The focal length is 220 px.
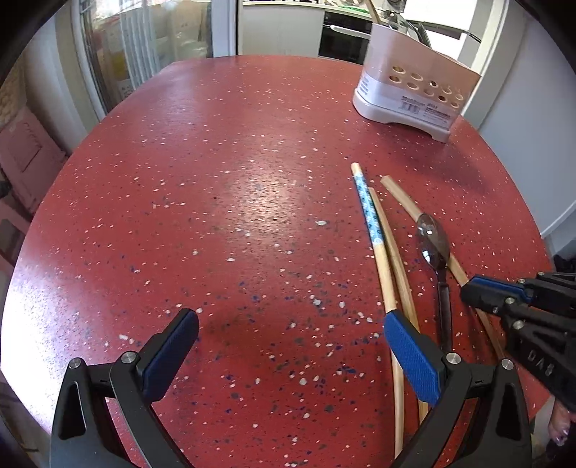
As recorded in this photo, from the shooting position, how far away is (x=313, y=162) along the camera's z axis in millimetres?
184

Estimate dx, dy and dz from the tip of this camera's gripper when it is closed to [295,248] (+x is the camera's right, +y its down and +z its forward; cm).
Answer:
(0.3, -3.3, 1.1)

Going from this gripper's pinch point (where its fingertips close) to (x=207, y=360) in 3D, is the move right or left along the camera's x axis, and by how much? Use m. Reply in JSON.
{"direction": "left", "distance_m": 0.046}

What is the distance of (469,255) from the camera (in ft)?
0.50

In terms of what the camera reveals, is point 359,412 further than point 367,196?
No

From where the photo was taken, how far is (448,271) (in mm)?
143

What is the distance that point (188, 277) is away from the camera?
0.13 meters

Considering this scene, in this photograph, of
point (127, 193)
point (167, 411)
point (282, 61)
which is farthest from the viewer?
point (282, 61)

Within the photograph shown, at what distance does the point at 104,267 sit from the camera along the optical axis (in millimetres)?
121

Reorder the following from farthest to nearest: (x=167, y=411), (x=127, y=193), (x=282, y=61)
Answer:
(x=282, y=61) → (x=127, y=193) → (x=167, y=411)

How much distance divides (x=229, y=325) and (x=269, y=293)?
3.0 cm

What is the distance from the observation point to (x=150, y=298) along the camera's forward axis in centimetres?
11.7

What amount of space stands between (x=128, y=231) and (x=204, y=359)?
112 millimetres

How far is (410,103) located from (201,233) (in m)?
0.28

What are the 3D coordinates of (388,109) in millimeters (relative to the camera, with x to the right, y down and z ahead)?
(123, -173, 223)

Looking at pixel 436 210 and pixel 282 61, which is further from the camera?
pixel 282 61

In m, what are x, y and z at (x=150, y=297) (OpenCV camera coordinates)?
(-0.089, 0.032, 0.117)

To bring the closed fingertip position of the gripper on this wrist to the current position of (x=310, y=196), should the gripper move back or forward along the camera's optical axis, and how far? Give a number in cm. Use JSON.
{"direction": "forward", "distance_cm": 3.3}

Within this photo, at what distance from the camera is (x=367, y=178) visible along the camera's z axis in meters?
0.18

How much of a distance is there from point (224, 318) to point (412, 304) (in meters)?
0.12

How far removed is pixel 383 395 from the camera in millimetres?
100

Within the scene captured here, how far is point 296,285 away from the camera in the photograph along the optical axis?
0.13 meters

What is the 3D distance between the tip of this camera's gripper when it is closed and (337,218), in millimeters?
69

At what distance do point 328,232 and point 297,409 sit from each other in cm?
11.3

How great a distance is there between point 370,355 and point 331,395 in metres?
0.03

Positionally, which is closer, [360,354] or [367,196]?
[360,354]

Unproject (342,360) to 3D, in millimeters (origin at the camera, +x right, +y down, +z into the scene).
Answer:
(29, 64, 111)
